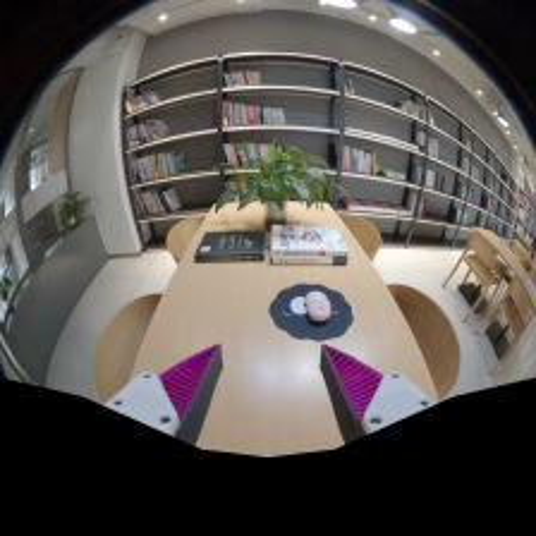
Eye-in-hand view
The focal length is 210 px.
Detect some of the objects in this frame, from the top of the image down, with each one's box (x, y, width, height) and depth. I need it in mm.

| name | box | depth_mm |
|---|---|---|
| white book | [273, 108, 12, 16] | 1636 |
| green potted plant | [215, 144, 134, 81] | 666 |
| white book | [163, 189, 19, 22] | 2093 |
| wooden table | [132, 203, 306, 252] | 357 |
| wooden chair | [340, 213, 43, 48] | 1064 |
| wooden chair | [165, 218, 38, 45] | 1050 |
| white book | [270, 225, 79, 31] | 739 |
| black book | [194, 232, 72, 31] | 745 |
| black scalloped mat | [268, 285, 86, 57] | 489 |
| pink computer mouse | [306, 292, 24, 31] | 507 |
| wooden chair | [93, 294, 70, 108] | 493 |

